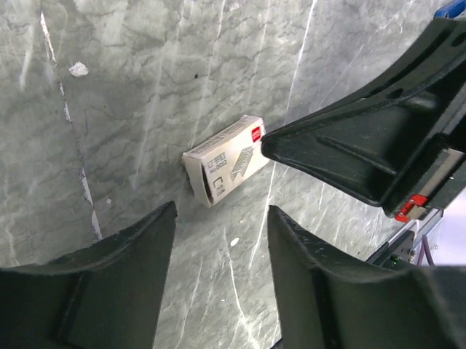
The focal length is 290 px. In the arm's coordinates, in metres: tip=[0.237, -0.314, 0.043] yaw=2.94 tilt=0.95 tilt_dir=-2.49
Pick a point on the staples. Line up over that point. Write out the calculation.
Staples: at (226, 159)
Spot straight below the gripper: (192, 198)
Offset right in the image: about 0.017 m
Offset up in the image: about 0.023 m
Image right, in the arm's axes = (cos(yaw), sin(yaw)) = (cos(2.94), sin(2.94)) = (-0.980, 0.200)
Image up, in the arm's axes = (-sin(yaw), cos(yaw)) = (-0.200, -0.980)
Move = offset right * image right + offset up * image up = 0.017 * (-0.980, 0.200) + 0.023 * (-0.200, -0.980) = (-0.021, -0.019) m
New position = tip + move = (0.237, -0.314) + (-0.021, -0.019) = (0.216, -0.333) m
Distance to move = sqrt((-0.021)^2 + (-0.019)^2) = 0.028 m
Lined up before the move (within 0.02 m)? 0.028 >= 0.02, so no
